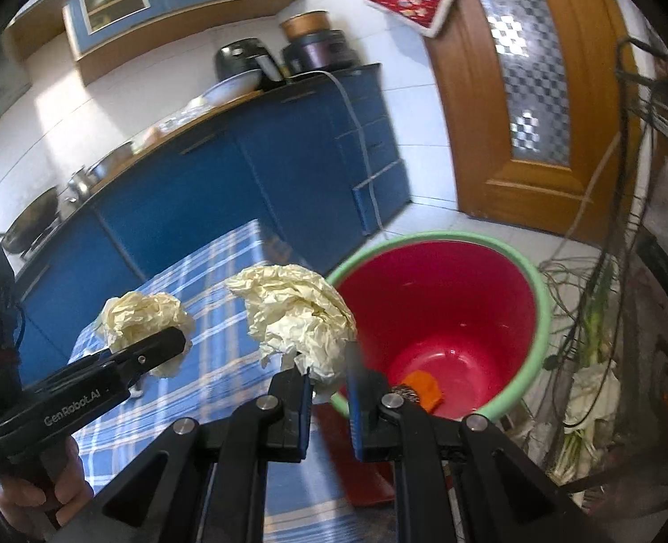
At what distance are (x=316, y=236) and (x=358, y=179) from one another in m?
0.324

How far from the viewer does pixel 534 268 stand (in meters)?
0.213

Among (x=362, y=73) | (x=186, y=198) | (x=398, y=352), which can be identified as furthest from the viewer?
(x=362, y=73)

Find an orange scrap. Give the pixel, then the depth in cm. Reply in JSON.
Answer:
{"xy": [420, 390], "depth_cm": 40.4}

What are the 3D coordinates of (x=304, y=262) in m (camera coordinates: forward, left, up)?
(0.613, 0.066, 0.020)

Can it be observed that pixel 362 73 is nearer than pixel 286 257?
No

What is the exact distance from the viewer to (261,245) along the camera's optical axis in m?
0.415

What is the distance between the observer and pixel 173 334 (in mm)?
152

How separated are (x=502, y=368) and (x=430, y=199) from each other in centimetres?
117.9

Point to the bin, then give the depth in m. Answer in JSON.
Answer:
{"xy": [532, 296], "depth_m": 0.207}

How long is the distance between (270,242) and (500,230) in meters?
1.035

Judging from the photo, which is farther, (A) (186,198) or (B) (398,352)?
(A) (186,198)

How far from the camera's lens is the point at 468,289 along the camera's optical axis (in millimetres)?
343

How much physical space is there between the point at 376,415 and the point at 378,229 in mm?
1293

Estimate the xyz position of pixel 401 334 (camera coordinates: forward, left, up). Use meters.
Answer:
(0.434, -0.113, -0.104)

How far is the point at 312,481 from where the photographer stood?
139 millimetres

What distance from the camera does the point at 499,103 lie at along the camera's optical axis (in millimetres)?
733

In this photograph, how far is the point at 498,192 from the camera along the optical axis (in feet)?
3.246

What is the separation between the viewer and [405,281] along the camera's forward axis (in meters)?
0.369
